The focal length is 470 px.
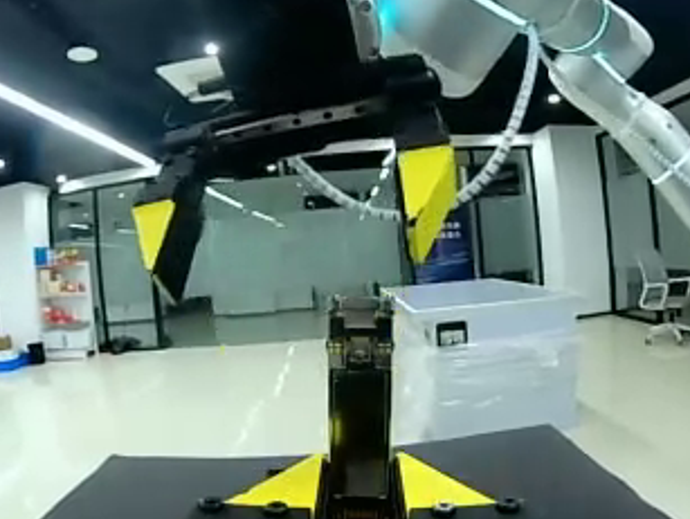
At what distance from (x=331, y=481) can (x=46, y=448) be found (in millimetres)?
3308

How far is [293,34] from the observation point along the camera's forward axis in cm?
20.9

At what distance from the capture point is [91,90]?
350.3 cm

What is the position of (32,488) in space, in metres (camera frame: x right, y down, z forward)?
(-1.699, 1.190, 1.907)

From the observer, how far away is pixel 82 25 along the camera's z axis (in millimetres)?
2526

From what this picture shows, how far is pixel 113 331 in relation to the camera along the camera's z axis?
18.393ft

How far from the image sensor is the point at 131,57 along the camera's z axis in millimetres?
3129

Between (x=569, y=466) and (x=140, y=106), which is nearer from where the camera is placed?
(x=569, y=466)

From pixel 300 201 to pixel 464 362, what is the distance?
12.520 ft

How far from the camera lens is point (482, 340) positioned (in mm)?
2317

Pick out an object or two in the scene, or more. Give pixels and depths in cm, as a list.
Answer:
- module [362,376]: 10.0 cm

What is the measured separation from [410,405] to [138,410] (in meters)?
2.16

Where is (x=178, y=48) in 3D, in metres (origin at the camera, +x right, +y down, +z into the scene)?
(-1.257, -1.585, 3.147)

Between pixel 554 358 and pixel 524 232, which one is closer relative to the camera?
pixel 554 358

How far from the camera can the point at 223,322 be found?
5536mm

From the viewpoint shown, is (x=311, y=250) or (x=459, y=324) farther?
(x=311, y=250)

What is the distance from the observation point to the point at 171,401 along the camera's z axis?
11.601 ft

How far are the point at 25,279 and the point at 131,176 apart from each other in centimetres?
195.9
